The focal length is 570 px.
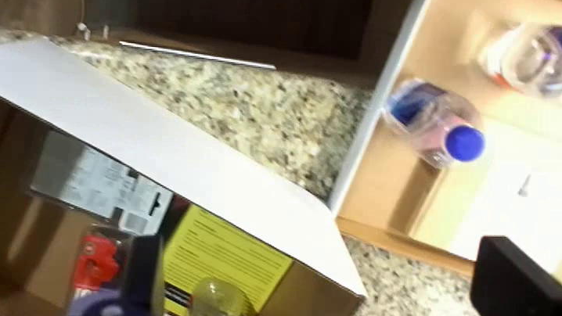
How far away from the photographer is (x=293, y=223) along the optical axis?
54.0 cm

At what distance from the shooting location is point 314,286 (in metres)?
0.58

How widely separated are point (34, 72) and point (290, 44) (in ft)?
3.49

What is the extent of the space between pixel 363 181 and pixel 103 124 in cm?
34.6

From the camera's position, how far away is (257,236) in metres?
0.45

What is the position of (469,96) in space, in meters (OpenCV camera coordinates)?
(0.213, -0.069, 0.694)

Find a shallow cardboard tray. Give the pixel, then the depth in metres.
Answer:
(416, 40), 0.674 metres

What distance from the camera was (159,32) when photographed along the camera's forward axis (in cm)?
149.4

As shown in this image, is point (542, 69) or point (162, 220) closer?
point (542, 69)

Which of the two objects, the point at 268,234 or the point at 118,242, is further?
the point at 118,242

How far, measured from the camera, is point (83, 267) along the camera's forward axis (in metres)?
0.63

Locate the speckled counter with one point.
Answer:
(258, 116)

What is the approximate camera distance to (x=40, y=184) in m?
0.67

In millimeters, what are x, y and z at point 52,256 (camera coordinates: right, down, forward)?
(-296, 127, 711)

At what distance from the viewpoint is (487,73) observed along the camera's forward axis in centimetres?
67.3

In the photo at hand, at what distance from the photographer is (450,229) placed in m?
0.71

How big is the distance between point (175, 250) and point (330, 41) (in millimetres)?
971

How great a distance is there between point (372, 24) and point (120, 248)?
3.029 ft
